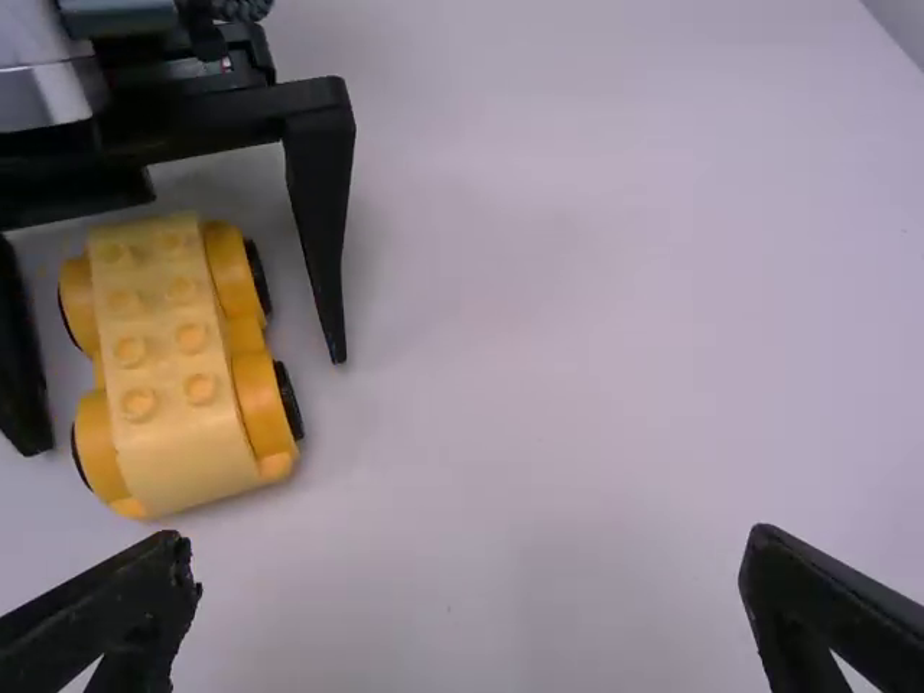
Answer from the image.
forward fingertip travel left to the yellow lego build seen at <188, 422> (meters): 0.06
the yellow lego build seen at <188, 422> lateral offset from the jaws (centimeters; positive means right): -7
